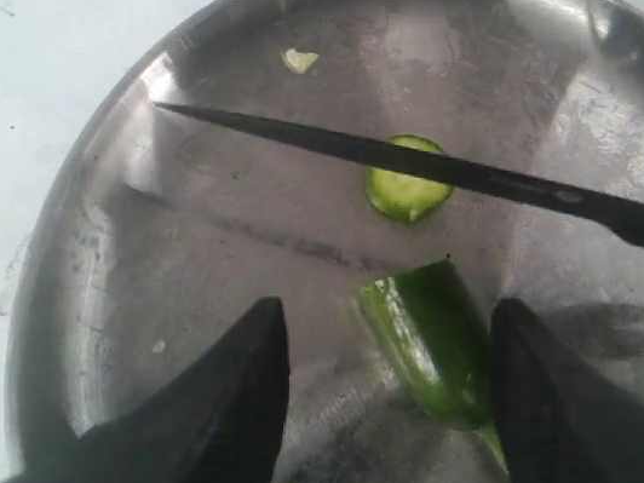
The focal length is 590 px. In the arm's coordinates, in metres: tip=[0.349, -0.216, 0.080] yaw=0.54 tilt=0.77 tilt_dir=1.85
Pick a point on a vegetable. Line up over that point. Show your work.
Vegetable: pixel (433, 337)
Where the gripper would land: (339, 364)
Offset right in the picture ~ 0.019 m
Offset up in the picture ~ 0.005 m
Picture right, in the arm's axes = (cos(yaw), sin(yaw)) = (cos(0.54), sin(0.54)) = (0.858, 0.514)
Picture up, in the arm's axes = (-sin(yaw), cos(yaw)) = (-0.514, 0.858)
Move = offset right * picture right + offset up * picture up = 0.019 * (0.858, 0.514) + 0.005 * (-0.514, 0.858) = (0.014, 0.014) m
New position = tip + move = (0.349, -0.216) + (0.014, 0.014) = (0.363, -0.202) m
Length of the move = sqrt(0.014**2 + 0.014**2) = 0.01980 m
Already lined up (within 0.02 m)? 0.01980 < 0.02, so yes
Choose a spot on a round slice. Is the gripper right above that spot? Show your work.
Round slice: pixel (407, 180)
Where the gripper would land: (339, 364)
Offset right in the picture ~ 0.017 m
Offset up in the picture ~ 0.054 m
Picture right, in the arm's axes = (cos(yaw), sin(yaw)) = (cos(0.54), sin(0.54)) = (0.858, 0.514)
Picture up, in the arm's axes = (-sin(yaw), cos(yaw)) = (-0.514, 0.858)
Move = offset right * picture right + offset up * picture up = 0.017 * (0.858, 0.514) + 0.054 * (-0.514, 0.858) = (-0.013, 0.055) m
New position = tip + move = (0.349, -0.216) + (-0.013, 0.055) = (0.336, -0.161) m
Length of the move = sqrt((-0.013)**2 + 0.055**2) = 0.057 m
Lined up (within 0.02 m)? 0.057 >= 0.02, so no
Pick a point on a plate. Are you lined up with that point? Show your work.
Plate: pixel (119, 234)
Where the gripper would land: (339, 364)
Offset right in the picture ~ -0.064 m
Offset up in the picture ~ 0.034 m
Picture right, in the arm's axes = (cos(yaw), sin(yaw)) = (cos(0.54), sin(0.54)) = (0.858, 0.514)
Picture up, in the arm's axes = (-sin(yaw), cos(yaw)) = (-0.514, 0.858)
Move = offset right * picture right + offset up * picture up = -0.064 * (0.858, 0.514) + 0.034 * (-0.514, 0.858) = (-0.072, -0.004) m
New position = tip + move = (0.349, -0.216) + (-0.072, -0.004) = (0.277, -0.220) m
Length of the move = sqrt((-0.072)**2 + (-0.004)**2) = 0.072 m
Lined up (within 0.02 m)? 0.072 >= 0.02, so no
